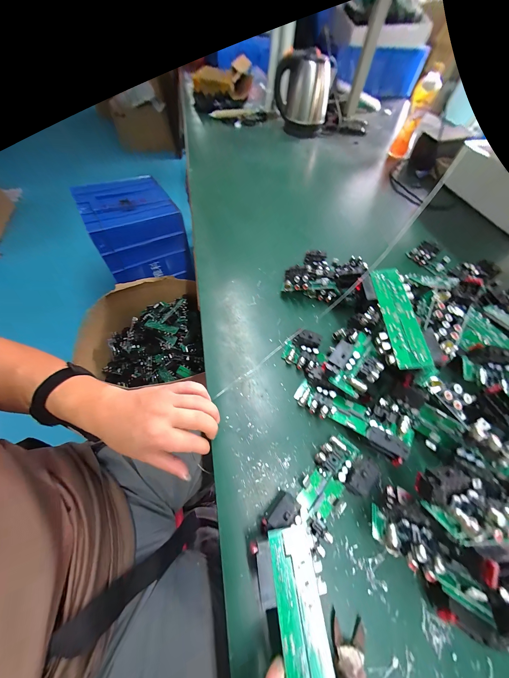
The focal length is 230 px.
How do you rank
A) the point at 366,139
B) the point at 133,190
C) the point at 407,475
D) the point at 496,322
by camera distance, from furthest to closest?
1. the point at 133,190
2. the point at 366,139
3. the point at 496,322
4. the point at 407,475

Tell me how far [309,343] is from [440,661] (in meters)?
0.33

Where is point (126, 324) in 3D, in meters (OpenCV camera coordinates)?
(-0.677, -0.079, 1.196)

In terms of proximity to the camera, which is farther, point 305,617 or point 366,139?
point 366,139

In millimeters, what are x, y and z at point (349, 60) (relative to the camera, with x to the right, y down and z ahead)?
(403, -1178, 953)

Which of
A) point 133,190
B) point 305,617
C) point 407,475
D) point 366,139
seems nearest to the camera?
point 305,617

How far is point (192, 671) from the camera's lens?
0.29 m

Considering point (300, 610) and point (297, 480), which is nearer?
point (300, 610)

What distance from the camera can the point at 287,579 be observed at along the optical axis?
193 mm

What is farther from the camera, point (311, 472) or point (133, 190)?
point (133, 190)

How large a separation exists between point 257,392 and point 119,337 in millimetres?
908

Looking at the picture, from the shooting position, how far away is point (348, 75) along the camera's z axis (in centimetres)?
96.6

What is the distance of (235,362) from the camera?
0.35 meters

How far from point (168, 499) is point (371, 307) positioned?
1.571 ft

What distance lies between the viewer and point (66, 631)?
8.84 inches

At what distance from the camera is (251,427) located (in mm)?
301

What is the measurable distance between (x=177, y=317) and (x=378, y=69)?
4.829ft

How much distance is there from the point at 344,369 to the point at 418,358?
0.266 ft

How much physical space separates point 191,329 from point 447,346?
0.87 m

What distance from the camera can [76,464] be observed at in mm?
351

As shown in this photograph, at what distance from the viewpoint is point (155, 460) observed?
25.3 cm

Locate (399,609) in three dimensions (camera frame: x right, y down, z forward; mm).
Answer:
(143, 267, 222)

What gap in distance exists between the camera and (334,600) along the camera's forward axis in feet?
0.73
